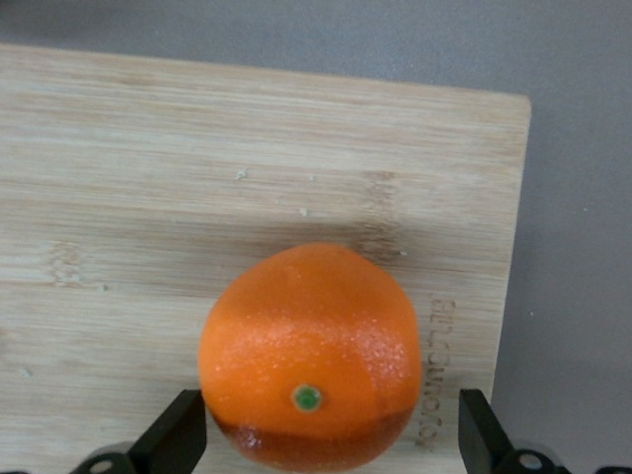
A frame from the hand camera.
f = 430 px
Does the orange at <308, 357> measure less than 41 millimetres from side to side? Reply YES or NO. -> NO.
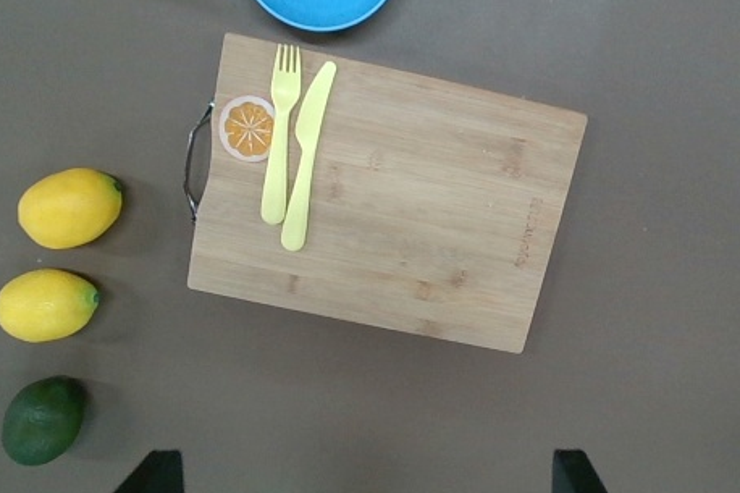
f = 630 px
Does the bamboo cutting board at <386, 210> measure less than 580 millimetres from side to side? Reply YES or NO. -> YES.
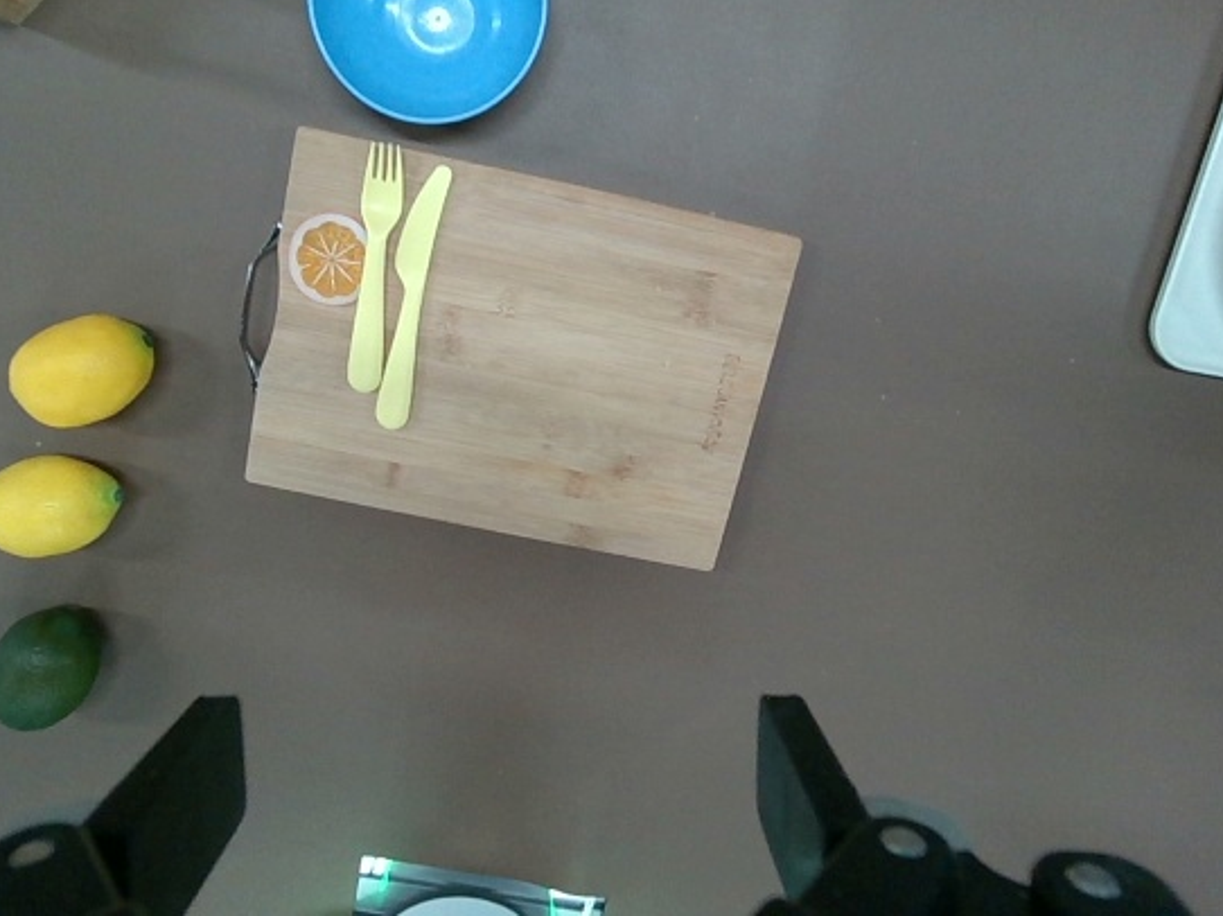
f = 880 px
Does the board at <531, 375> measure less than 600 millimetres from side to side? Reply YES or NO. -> YES.
